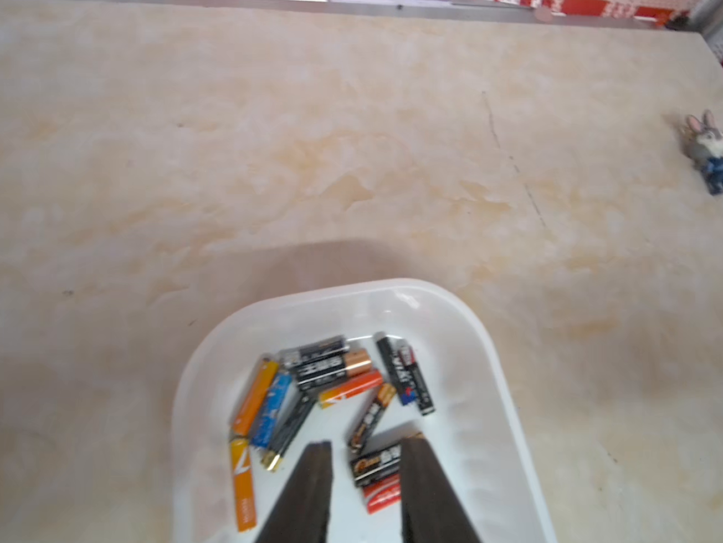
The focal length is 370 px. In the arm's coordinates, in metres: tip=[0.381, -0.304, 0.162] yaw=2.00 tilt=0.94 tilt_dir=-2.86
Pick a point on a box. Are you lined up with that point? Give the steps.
Box: pixel (487, 357)
Where the gripper would land if it went straight down: (314, 449)
Gap right in the image ~ 0.088 m
Gap up in the image ~ 0.042 m
Image right, in the arm's axes = (cos(yaw), sin(yaw)) = (cos(2.00), sin(2.00)) = (-0.416, 0.909)
Image up, in the arm's axes = (-sin(yaw), cos(yaw)) = (-0.909, -0.416)
Move = gap right * image right + gap up * image up = 0.088 * (-0.416, 0.909) + 0.042 * (-0.909, -0.416) = (-0.075, 0.063) m
Target = tip + move = (0.381, -0.304) + (-0.075, 0.063) = (0.306, -0.241) m
Distance to move = sqrt((-0.075)**2 + 0.063**2) = 0.098 m
Lined up (within 0.02 m)? 0.098 >= 0.02, so no
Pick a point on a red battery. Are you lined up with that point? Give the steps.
Red battery: pixel (384, 493)
Where the gripper would land if it went straight down: (314, 449)
Gap right in the image ~ 0.042 m
Gap up in the image ~ -0.021 m
Image right, in the arm's axes = (cos(yaw), sin(yaw)) = (cos(2.00), sin(2.00)) = (-0.416, 0.909)
Image up, in the arm's axes = (-sin(yaw), cos(yaw)) = (-0.909, -0.416)
Move = gap right * image right + gap up * image up = 0.042 * (-0.416, 0.909) + (-0.021) * (-0.909, -0.416) = (0.002, 0.047) m
Target = tip + move = (0.381, -0.304) + (0.002, 0.047) = (0.383, -0.257) m
Distance to move = sqrt(0.002**2 + 0.047**2) = 0.047 m
Lined up (within 0.02 m)? 0.047 >= 0.02, so no
